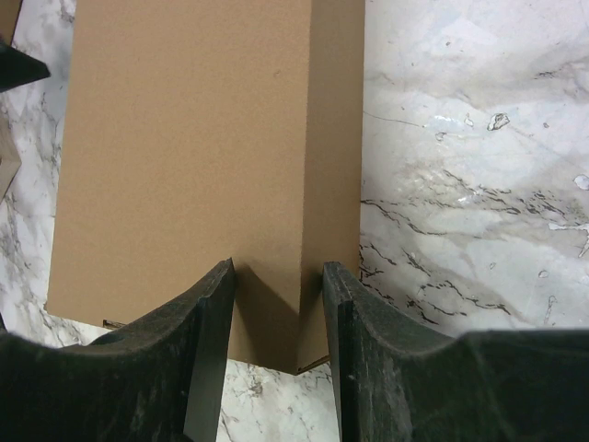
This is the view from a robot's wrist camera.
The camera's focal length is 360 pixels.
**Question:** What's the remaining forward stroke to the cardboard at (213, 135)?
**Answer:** 5.4 cm.

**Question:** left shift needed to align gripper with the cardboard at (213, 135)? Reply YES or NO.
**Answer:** YES.

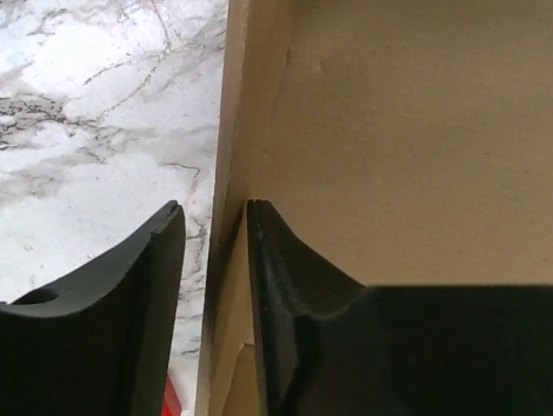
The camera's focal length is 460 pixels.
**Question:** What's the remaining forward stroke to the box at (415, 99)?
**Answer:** 3.5 cm.

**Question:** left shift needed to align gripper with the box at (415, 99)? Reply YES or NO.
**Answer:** NO.

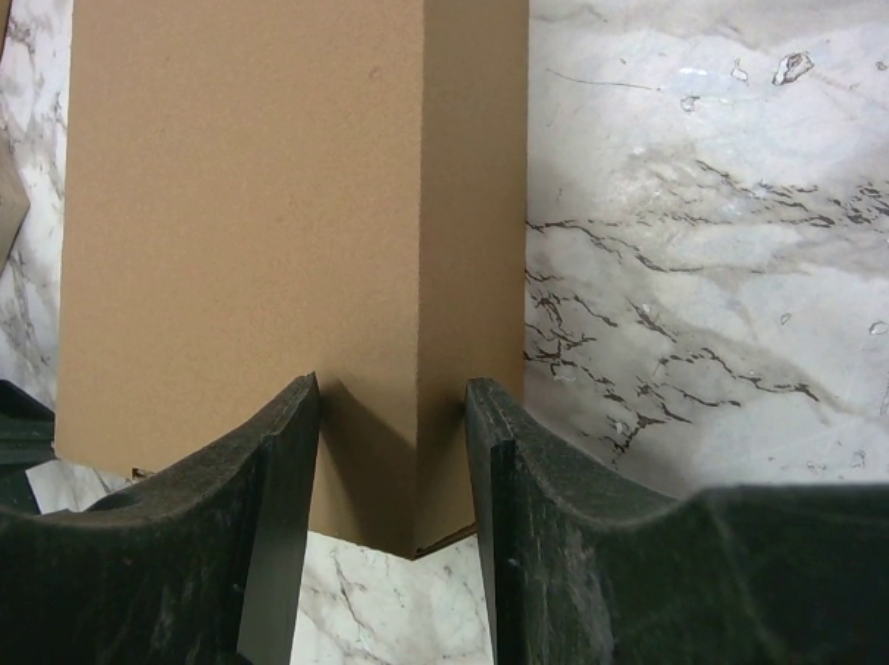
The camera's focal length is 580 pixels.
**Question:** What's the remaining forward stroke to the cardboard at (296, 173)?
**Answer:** 5.2 cm.

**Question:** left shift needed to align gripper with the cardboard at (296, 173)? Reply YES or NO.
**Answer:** YES.

